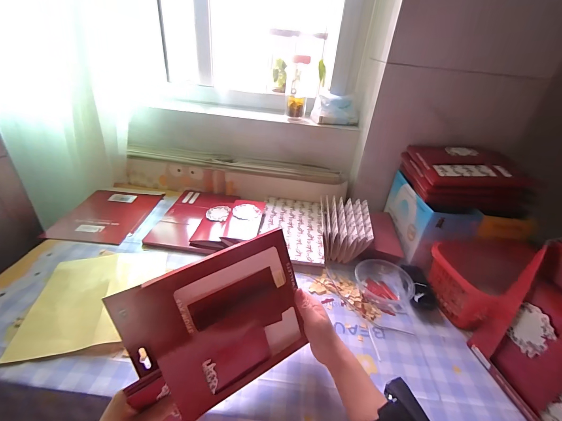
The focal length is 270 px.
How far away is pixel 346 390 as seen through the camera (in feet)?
1.207

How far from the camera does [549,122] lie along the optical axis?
98.1cm

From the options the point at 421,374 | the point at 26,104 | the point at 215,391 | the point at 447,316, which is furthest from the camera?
the point at 26,104

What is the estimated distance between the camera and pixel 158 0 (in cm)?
81.1

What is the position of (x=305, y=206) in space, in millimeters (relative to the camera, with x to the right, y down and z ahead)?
(71, -11, 809)

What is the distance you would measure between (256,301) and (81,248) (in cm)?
46.2

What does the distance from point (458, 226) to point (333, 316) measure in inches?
12.85

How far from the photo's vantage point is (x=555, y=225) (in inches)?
38.27

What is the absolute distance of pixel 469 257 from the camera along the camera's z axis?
1.894ft

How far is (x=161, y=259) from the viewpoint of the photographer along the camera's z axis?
605 millimetres

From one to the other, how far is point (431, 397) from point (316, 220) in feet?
1.448

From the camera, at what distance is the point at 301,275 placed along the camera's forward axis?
24.06 inches

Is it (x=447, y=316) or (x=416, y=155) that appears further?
(x=416, y=155)

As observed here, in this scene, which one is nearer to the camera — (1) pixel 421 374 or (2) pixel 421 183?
(1) pixel 421 374

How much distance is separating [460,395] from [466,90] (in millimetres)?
672

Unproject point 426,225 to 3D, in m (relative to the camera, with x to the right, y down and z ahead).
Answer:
(0.313, 0.032, 0.592)

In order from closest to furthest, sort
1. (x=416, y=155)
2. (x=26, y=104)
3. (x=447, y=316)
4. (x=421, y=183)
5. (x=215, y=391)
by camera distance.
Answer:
1. (x=215, y=391)
2. (x=447, y=316)
3. (x=421, y=183)
4. (x=416, y=155)
5. (x=26, y=104)

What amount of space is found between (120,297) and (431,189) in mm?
596

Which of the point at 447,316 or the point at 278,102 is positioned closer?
the point at 447,316

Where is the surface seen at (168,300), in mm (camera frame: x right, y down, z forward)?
(-140, 112, 340)

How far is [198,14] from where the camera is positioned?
87.2 centimetres

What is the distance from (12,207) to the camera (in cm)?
67.1

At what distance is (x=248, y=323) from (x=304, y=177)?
1.559 ft
